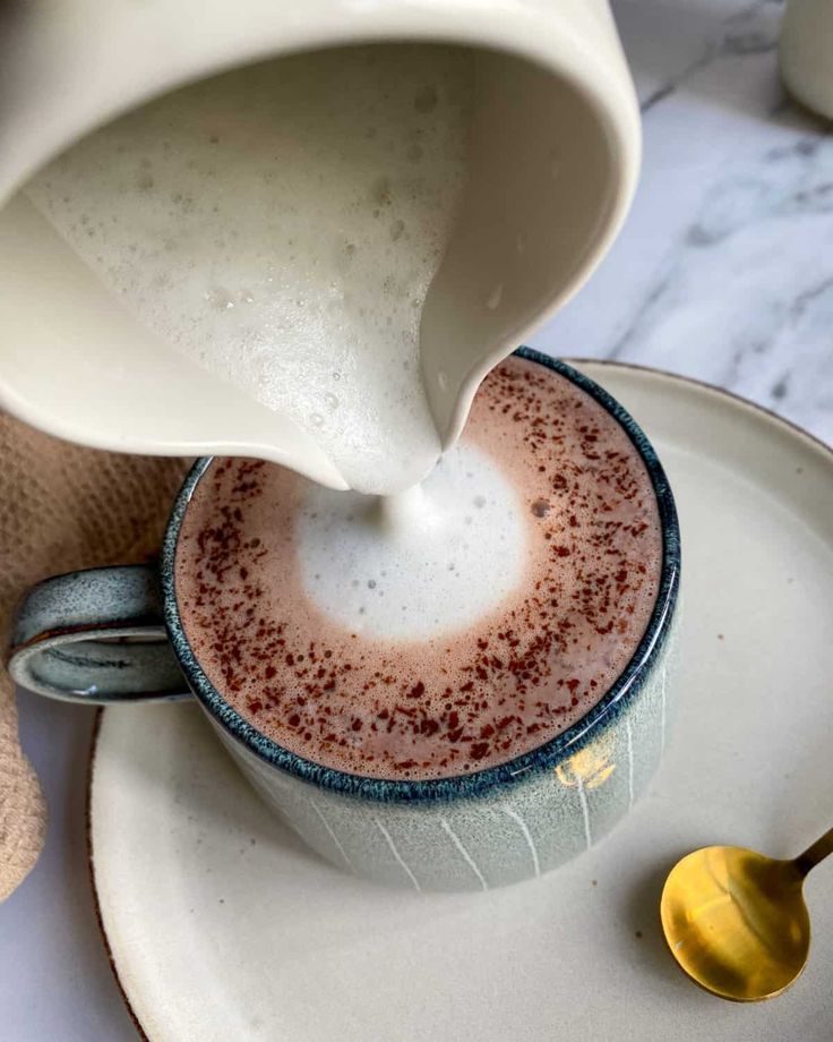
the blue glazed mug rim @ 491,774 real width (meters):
0.08
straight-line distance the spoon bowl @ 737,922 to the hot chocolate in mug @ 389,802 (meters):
0.08
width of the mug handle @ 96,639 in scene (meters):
0.03
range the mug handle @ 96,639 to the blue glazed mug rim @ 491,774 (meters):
0.09
